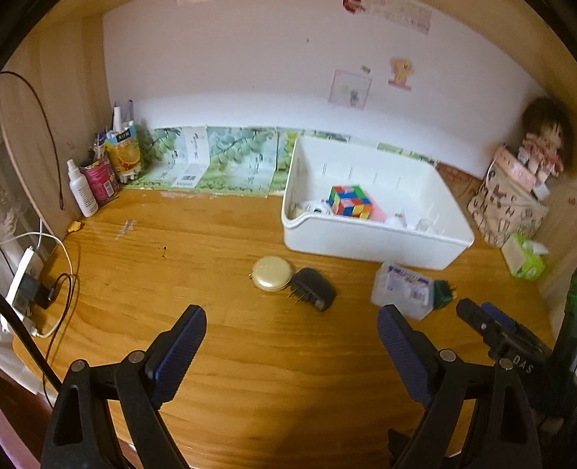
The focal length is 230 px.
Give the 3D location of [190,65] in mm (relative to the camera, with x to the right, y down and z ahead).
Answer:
(-193, -335, 343)

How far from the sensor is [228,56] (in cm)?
33.4

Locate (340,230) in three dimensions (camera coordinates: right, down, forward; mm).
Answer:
(68, -6, 302)

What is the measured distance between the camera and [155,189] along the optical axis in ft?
1.43

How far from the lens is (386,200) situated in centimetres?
46.8

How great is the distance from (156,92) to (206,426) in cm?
58.7

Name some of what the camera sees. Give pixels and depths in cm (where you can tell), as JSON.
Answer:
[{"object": "cream round compact", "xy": [271, 273], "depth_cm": 30.3}, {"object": "black plug adapter", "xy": [313, 289], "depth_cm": 28.4}, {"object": "label", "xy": [403, 292], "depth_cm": 27.8}, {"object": "white bin", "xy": [369, 238], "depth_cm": 30.7}, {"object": "colourful puzzle cube", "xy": [350, 200], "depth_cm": 36.4}, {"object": "patterned bag", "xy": [509, 202]}]

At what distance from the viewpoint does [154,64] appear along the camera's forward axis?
0.33 meters

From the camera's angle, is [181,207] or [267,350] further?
[181,207]

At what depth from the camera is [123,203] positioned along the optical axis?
40.3cm

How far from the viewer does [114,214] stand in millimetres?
381

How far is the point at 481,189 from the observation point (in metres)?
0.43

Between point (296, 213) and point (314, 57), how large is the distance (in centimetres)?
29.1

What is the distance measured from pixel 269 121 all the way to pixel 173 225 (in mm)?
273

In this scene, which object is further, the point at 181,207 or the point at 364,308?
the point at 181,207

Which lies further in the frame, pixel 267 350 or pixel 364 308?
pixel 364 308

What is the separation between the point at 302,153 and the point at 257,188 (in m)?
0.12

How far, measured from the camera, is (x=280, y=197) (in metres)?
0.44
